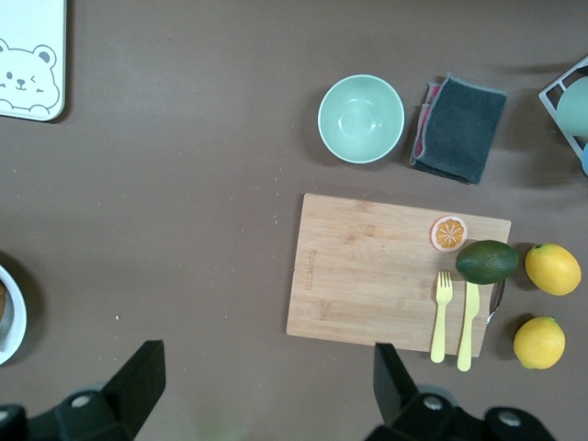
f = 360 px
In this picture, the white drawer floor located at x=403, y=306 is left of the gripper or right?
I can't spot any white drawer floor.
